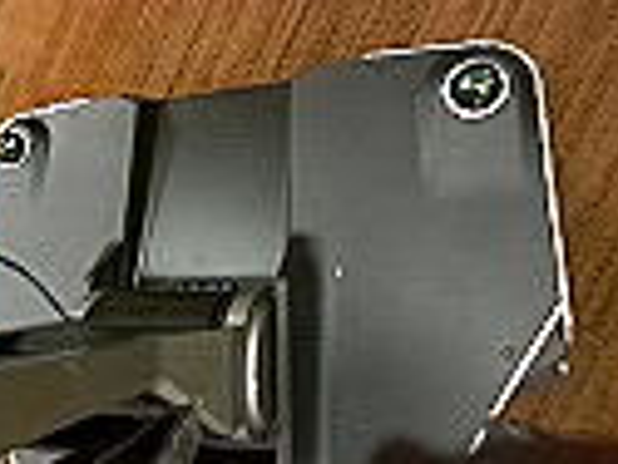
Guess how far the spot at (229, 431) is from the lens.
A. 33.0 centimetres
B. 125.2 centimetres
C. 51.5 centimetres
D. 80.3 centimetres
A.
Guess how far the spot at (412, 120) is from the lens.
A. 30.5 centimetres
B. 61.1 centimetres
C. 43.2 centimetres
C.
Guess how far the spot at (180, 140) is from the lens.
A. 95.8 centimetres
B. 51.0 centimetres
B.
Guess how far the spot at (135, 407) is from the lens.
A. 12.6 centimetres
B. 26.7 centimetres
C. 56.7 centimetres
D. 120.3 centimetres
B.
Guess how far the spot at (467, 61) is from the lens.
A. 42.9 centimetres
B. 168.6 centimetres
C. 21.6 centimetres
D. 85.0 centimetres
A.
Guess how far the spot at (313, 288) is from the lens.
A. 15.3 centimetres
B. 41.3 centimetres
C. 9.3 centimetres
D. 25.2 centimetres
B.
